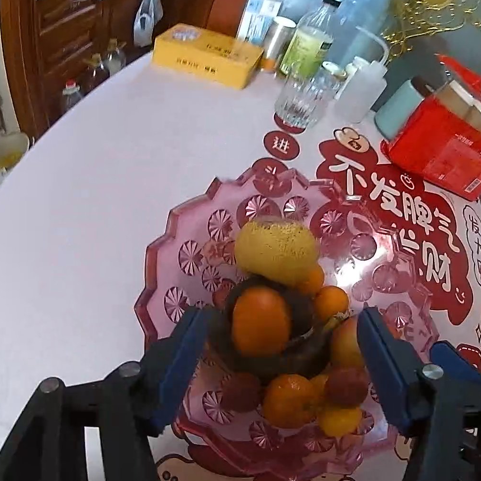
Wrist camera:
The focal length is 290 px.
<question>How long is the yellow pear at (274, 251), as best you can tell?</question>
<answer>Approx. 70 mm.</answer>
<question>How wide is the yellow pear at (274, 251), for grasping purposes?</question>
<answer>Approx. 50 mm.</answer>
<question>How much distance separates the camera from the yellow pear at (274, 251)?</question>
<answer>Approx. 228 mm.</answer>
<question>Looking at the picture, what's the actual width of the big orange at (260, 327)?</question>
<answer>Approx. 44 mm.</answer>
